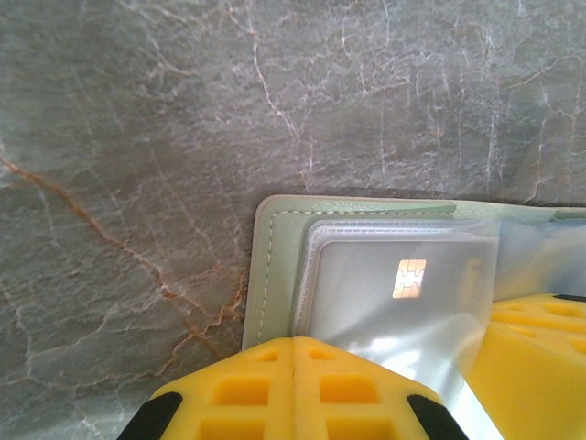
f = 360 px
the pale chip card at (402, 285) depth from viewpoint (centimeters)	9.7
the point at (296, 20) depth (from camera) (centimeters)	7.0
which farther the point at (42, 171) vs the point at (284, 255)	point at (284, 255)
dist the pale chip card at (402, 285) to the point at (193, 313) (centimeters)	5.4
estimated 3D distance, the point at (369, 224) to the point at (284, 255) (centimeters)	2.3
